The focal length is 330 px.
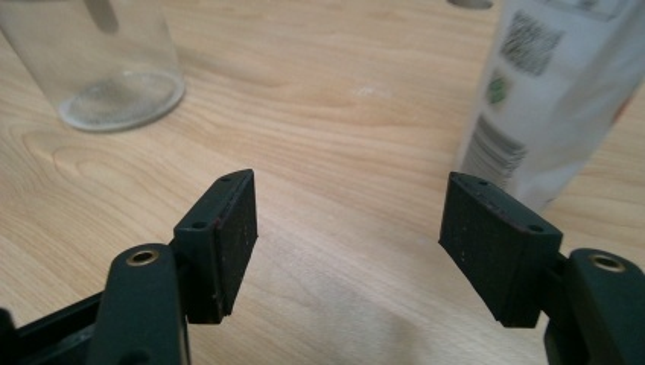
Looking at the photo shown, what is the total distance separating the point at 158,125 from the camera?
0.664 ft

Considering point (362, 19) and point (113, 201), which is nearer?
point (113, 201)

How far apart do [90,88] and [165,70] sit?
4.1 cm

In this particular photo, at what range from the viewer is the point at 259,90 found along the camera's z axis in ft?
0.76

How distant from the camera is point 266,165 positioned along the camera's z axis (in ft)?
0.58

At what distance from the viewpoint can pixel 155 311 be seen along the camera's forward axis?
0.175 feet

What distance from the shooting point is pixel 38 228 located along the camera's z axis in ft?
0.49

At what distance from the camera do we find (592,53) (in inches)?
3.62

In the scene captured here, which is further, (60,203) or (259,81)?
(259,81)

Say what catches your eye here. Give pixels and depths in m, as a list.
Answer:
- carton (556, 99): 0.102 m
- jar (98, 57): 0.168 m

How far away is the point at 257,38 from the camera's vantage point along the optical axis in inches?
11.44

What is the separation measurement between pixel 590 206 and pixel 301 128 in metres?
0.15

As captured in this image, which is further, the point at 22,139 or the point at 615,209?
the point at 22,139

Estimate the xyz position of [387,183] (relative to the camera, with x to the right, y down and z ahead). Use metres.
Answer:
(0.033, 0.000, 0.169)

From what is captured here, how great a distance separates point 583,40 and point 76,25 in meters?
0.20

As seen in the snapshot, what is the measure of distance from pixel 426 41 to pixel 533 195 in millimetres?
199

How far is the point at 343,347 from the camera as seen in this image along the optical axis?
0.11 metres

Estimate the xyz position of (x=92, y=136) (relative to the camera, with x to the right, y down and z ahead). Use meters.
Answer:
(-0.136, -0.027, 0.195)
